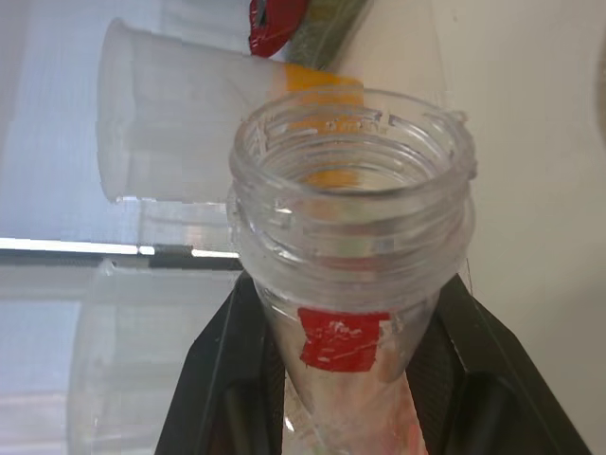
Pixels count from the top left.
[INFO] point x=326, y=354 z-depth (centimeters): 6.2
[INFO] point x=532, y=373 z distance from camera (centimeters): 6.1
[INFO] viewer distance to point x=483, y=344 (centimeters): 6.2
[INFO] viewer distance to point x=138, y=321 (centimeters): 35.1
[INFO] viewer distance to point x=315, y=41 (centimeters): 46.7
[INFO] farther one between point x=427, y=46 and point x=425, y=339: point x=427, y=46
